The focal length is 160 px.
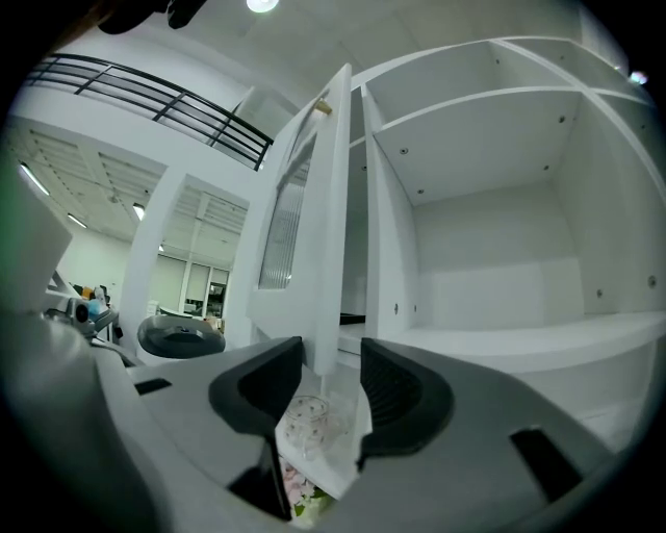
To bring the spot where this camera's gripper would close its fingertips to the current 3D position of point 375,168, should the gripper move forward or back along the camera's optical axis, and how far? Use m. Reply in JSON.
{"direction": "forward", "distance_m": 0.088}

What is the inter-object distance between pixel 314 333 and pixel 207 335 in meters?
0.957

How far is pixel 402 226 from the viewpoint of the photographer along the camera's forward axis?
0.850 ft

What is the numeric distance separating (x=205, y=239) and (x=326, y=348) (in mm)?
4119

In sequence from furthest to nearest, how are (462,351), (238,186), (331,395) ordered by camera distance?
(238,186) → (331,395) → (462,351)

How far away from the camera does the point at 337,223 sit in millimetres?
117

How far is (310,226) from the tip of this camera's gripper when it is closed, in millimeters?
86

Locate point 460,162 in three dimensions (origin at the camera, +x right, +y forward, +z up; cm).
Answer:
(24.1, 22.2, 18.9)

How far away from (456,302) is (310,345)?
32.4 cm

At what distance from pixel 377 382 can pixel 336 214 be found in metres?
0.116

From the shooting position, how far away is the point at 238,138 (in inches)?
66.66

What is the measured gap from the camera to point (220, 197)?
152.3 cm

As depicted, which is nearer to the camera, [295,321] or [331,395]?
[295,321]

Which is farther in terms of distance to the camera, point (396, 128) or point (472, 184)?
point (472, 184)

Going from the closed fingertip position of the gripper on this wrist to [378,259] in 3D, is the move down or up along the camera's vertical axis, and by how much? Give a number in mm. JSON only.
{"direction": "up", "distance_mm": 55}

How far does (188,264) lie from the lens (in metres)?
4.392

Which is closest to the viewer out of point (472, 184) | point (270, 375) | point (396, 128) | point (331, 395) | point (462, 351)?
point (270, 375)

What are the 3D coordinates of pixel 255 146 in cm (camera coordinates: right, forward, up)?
(-116.7, 189.2, 172.6)

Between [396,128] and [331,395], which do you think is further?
[331,395]

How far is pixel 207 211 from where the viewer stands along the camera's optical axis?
6.641 ft

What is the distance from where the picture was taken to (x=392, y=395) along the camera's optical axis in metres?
0.061

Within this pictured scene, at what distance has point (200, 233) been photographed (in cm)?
269.5

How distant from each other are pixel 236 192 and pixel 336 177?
1.896 meters

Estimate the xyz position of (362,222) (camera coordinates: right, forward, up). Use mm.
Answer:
(88, 471, 122)

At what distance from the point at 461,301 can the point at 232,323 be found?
1429 mm

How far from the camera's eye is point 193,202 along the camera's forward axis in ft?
5.821

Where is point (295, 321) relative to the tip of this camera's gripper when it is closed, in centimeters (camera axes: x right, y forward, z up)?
(-2.4, 1.3, 0.6)
